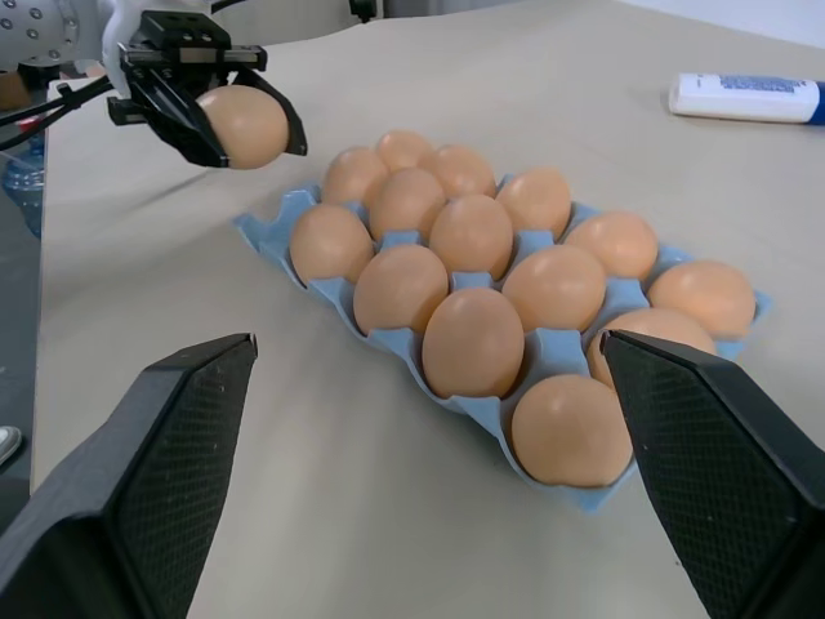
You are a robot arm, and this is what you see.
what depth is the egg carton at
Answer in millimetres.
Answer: 192 mm
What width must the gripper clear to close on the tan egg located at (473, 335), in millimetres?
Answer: 37 mm
